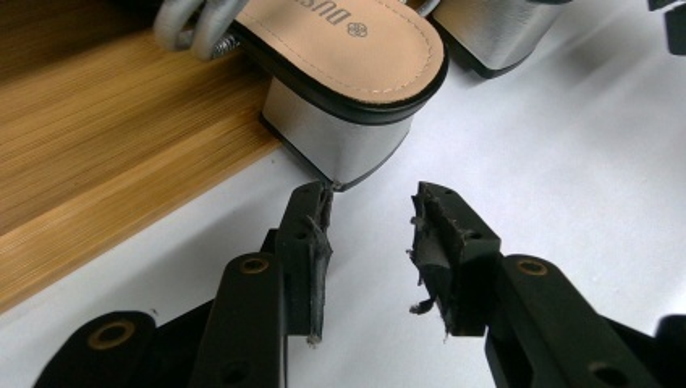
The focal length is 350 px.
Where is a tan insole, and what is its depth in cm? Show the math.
Position in the image: (361, 44)
Edges: (279, 51), (442, 51)
Span in the image = 442 − 279 = 163 px
Actual span ≈ 5.3 cm
Depth = focal length × actual span ÷ span in the image = 350 × 5.3 ÷ 163 = 11.4 cm
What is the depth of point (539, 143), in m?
0.195
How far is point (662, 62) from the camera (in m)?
0.247
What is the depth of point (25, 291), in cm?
11.6
